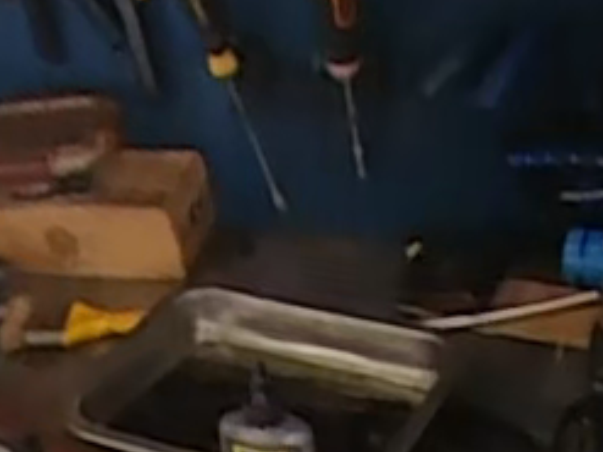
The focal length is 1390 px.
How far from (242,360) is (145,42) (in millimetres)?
283

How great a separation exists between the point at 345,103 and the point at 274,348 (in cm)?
22.2

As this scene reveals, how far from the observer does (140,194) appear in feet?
3.895

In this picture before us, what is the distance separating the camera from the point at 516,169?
3.580ft

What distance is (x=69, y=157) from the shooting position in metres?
1.123

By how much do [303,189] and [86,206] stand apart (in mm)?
185

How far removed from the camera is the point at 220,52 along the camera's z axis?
3.752 ft

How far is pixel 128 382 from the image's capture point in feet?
3.687

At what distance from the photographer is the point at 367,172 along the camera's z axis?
118.6 cm

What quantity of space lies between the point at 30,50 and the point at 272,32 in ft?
0.775

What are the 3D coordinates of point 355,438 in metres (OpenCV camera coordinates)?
(0.050, 0.196, 1.280)

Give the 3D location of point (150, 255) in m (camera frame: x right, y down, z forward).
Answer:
(-0.131, 0.026, 1.211)

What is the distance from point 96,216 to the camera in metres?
1.184

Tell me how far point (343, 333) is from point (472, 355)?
3.88 inches

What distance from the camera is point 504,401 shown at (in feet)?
3.305

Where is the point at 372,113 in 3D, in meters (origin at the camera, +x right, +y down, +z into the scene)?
(0.058, -0.091, 1.141)

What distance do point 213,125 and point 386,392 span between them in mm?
311

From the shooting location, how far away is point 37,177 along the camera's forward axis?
1.133 metres
